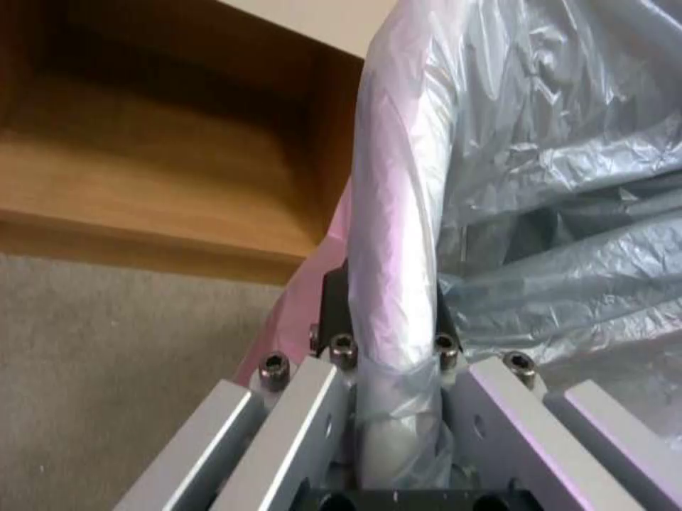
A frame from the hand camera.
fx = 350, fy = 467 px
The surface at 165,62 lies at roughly 54.8 cm from the camera.
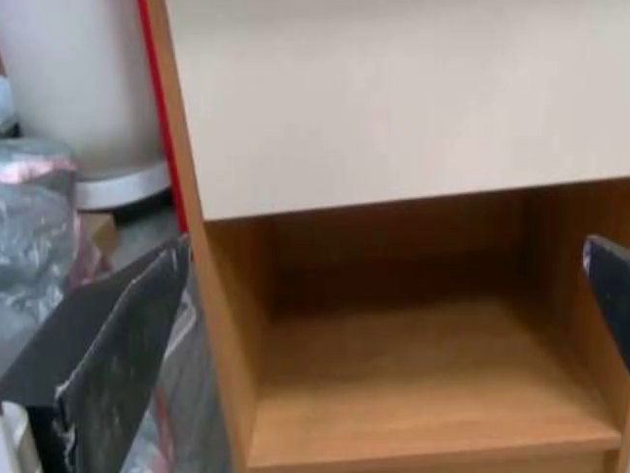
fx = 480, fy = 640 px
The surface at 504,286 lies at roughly 62.6 cm from the camera.
